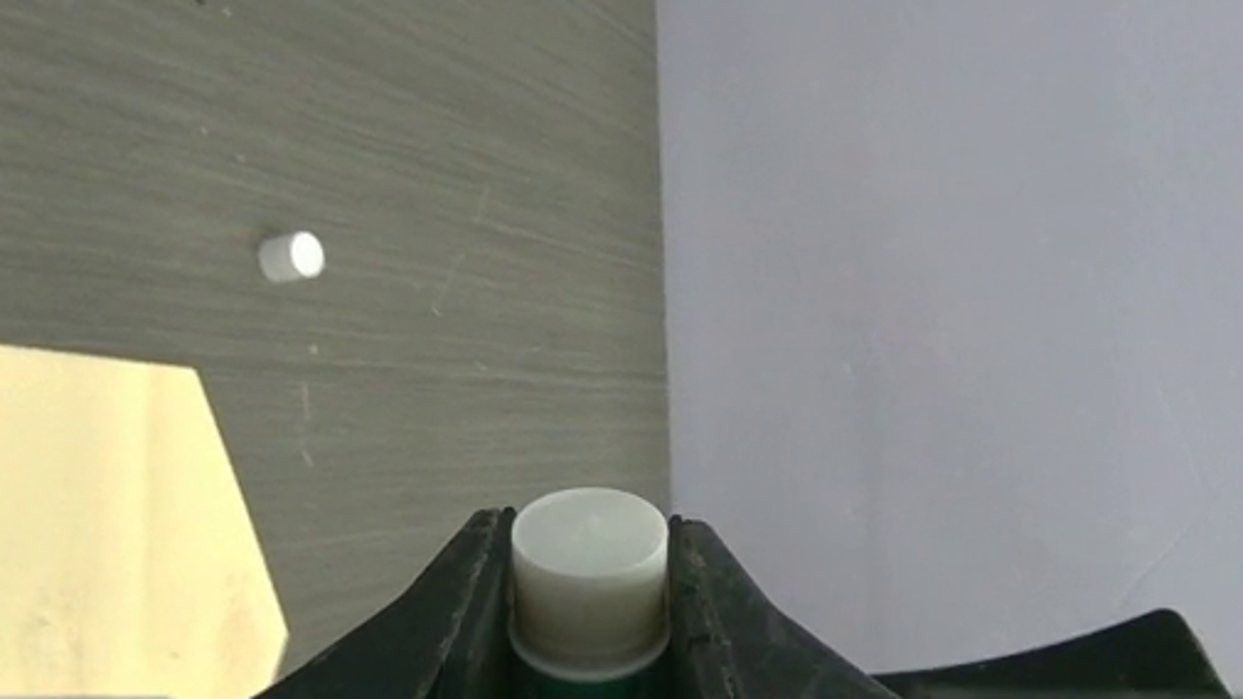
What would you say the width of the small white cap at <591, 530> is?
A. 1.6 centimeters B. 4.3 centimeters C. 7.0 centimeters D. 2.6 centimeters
A. 1.6 centimeters

